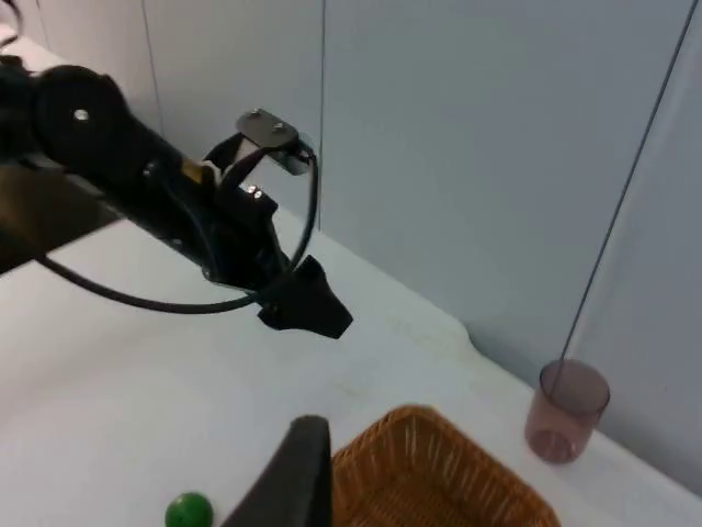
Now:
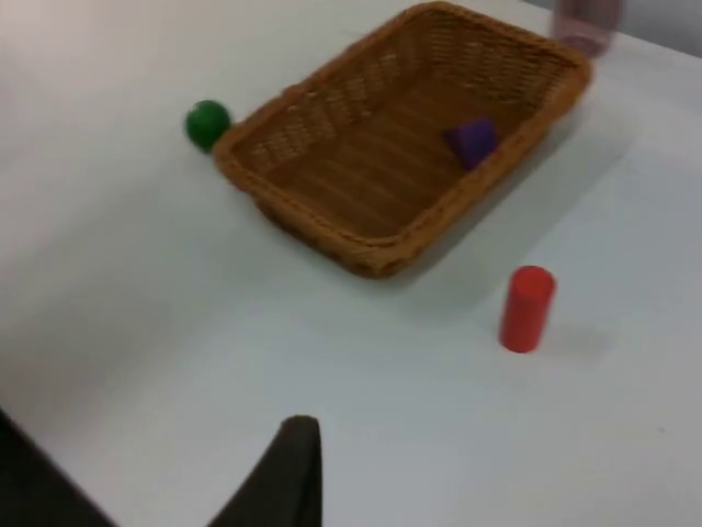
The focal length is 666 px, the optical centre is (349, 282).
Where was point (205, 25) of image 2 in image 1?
[204, 361]
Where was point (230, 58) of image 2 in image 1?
[222, 409]
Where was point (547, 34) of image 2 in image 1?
[523, 414]
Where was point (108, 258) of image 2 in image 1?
out of view
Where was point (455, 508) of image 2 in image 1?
out of view
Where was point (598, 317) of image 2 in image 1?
out of view
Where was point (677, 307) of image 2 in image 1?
out of view
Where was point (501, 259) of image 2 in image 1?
out of view
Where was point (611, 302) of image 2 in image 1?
out of view
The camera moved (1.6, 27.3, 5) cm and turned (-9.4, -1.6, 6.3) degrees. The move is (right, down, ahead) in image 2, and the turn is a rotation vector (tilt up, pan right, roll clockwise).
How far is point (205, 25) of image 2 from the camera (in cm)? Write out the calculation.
Same point in image 1: (204, 361)
Lens distortion: small
With the camera's turn undone = (204, 361) rotated by (9.4, 1.6, -6.3) degrees = (228, 266)
Parallax in y = 266 − 25 = 241 px
Pixels from centre = 266 − 282 = -16 px
Depth = (focal length × move down − pixels from centre × move ahead) ÷ parallax = (666 × 27.3 − (-16) × 5) ÷ 241 = (18181.8 − (-80)) ÷ 241 = 18261.8 ÷ 241 = 75.8 cm
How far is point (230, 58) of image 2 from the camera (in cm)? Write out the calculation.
Same point in image 1: (222, 409)
Lens distortion: small
With the camera's turn undone = (222, 409) rotated by (9.4, 1.6, -6.3) degrees = (252, 310)
Parallax in y = 310 − 58 = 252 px
Pixels from centre = 310 − 282 = 28 px
Depth = (focal length × move down − pixels from centre × move ahead) ÷ parallax = (666 × 27.3 − 28 × 5) ÷ 252 = (18181.8 − 140) ÷ 252 = 18041.8 ÷ 252 = 71.6 cm
